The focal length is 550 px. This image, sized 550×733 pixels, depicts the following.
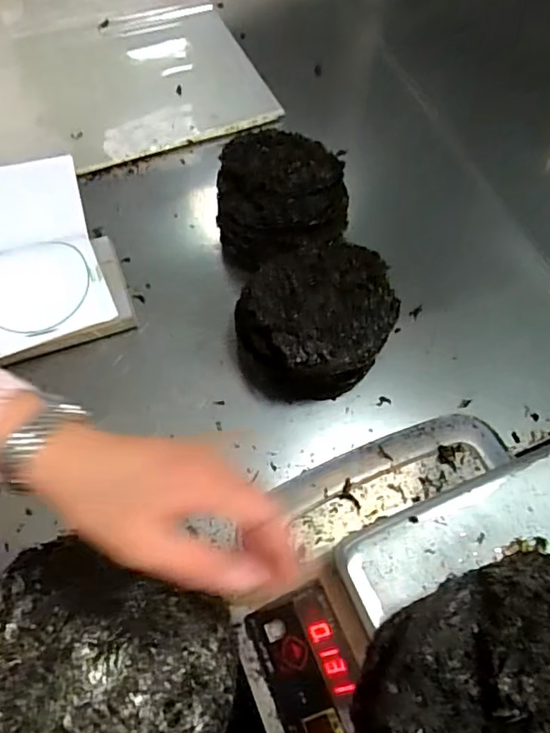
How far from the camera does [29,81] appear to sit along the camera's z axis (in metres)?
1.053

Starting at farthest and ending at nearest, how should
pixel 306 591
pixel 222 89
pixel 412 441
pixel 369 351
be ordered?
pixel 222 89
pixel 369 351
pixel 412 441
pixel 306 591

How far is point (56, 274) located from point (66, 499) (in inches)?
23.29

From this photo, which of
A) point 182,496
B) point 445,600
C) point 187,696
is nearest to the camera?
point 182,496

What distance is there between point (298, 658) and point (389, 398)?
0.417 meters

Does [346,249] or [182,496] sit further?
[346,249]

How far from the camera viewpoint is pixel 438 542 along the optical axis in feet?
1.348

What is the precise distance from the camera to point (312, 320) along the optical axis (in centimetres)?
70.7

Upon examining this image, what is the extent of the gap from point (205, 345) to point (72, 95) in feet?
2.061

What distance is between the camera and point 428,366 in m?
0.809

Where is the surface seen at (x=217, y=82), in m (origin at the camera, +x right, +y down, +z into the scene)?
(-0.112, -0.556, 1.073)

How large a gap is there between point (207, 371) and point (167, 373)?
0.193ft

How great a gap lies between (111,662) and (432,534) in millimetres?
252

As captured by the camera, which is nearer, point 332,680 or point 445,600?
point 445,600

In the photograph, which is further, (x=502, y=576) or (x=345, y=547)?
(x=345, y=547)

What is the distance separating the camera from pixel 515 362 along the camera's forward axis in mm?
804

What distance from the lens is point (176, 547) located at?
28.7 cm

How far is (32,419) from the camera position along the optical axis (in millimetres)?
304

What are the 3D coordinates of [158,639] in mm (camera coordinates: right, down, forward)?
(-86, 203, 409)

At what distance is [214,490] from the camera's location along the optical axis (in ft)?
0.951

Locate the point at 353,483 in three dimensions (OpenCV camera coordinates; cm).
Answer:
(7.9, 11.8, 55.2)

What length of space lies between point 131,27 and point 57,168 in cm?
41.3

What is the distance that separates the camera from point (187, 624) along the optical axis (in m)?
0.419
